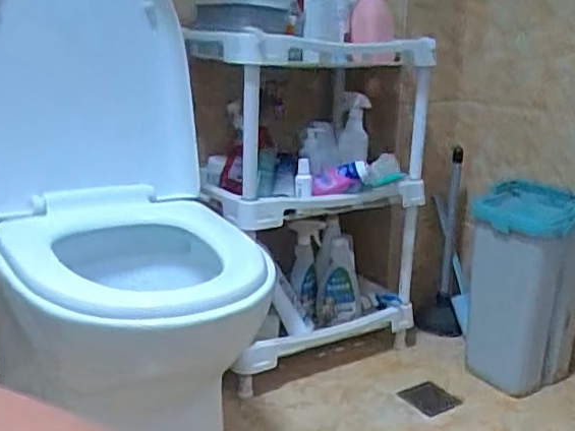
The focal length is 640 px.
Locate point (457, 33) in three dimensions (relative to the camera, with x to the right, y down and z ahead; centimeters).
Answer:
(45.5, -48.9, 169.0)

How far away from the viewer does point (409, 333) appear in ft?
4.854

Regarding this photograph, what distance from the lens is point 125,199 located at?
102.7cm

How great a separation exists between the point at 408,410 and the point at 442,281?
500 mm

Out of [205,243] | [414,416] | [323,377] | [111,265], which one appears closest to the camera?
[205,243]

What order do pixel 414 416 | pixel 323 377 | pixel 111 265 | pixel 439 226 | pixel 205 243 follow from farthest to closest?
pixel 439 226, pixel 323 377, pixel 414 416, pixel 111 265, pixel 205 243

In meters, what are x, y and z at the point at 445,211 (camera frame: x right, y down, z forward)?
(0.407, -0.009, 1.629)

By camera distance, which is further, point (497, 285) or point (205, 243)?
point (497, 285)

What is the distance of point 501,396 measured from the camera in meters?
1.309

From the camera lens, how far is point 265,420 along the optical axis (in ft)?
3.969

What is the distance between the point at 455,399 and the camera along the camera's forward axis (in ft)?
4.308

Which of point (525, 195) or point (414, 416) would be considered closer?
point (414, 416)

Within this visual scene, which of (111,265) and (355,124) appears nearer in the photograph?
(111,265)

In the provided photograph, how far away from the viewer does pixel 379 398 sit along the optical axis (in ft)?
4.214

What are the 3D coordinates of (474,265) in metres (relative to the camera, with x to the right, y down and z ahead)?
(0.410, 0.110, 1.382)

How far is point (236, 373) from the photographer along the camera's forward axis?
3.964 ft

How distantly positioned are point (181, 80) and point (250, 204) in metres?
0.249

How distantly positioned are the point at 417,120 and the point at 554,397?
62.9cm

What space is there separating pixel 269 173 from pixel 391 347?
49.7 centimetres

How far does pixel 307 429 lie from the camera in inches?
46.23

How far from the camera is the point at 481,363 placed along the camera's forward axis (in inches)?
54.87

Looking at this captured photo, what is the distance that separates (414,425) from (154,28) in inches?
32.92

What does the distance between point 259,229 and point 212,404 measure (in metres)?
0.371
